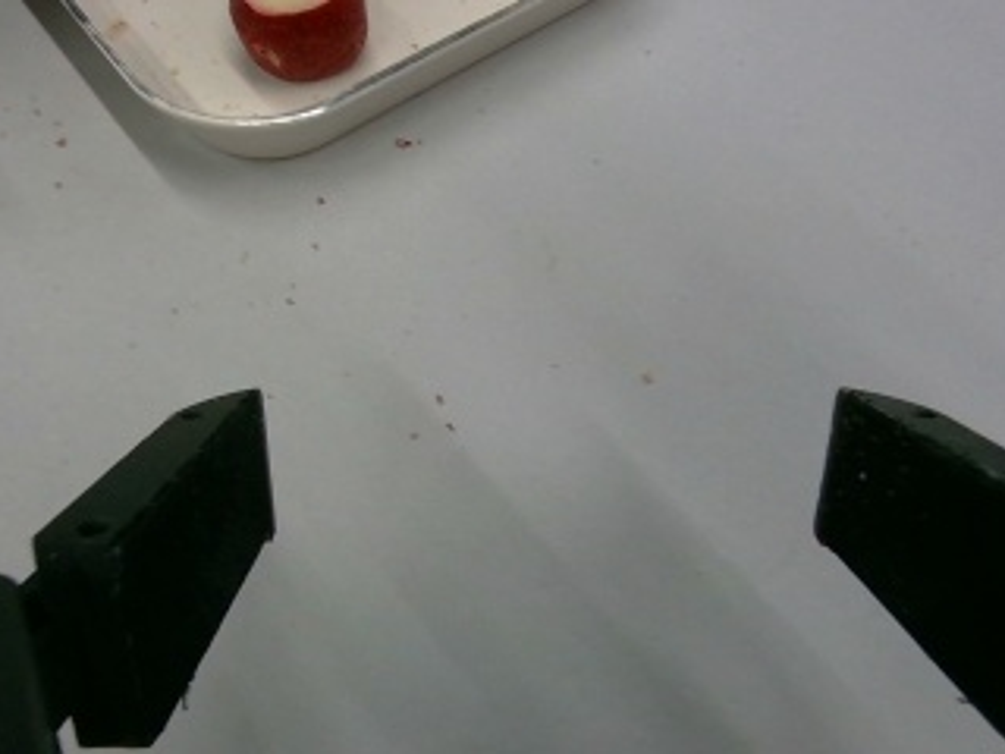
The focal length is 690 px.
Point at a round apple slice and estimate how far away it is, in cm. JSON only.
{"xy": [306, 36], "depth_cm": 15.0}
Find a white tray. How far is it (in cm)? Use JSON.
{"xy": [168, 39], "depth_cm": 16.6}
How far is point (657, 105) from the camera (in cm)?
17.6
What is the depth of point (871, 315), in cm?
15.7
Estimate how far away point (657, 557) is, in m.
0.130
